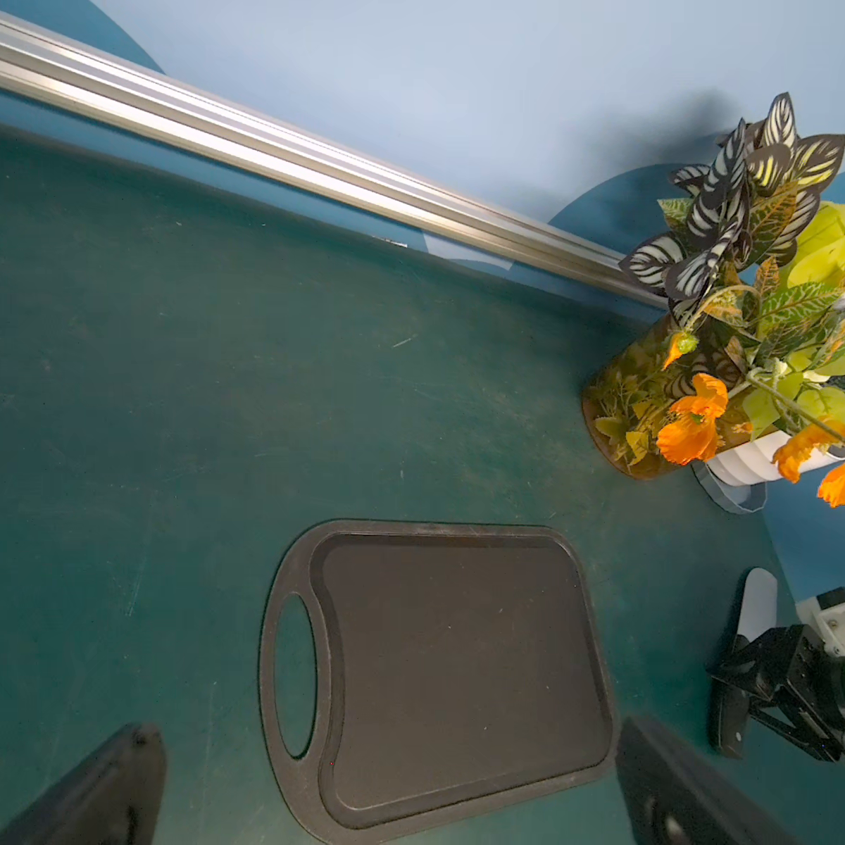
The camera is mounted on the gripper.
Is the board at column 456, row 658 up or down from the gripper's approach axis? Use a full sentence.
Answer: For pointing at the board at column 456, row 658, the required vertical shift in the gripper's own frame is down.
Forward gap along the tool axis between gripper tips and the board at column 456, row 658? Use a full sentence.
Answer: The fingertips would come level with the board at column 456, row 658 after a forward move of 7.9 inches.
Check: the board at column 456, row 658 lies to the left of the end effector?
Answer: no
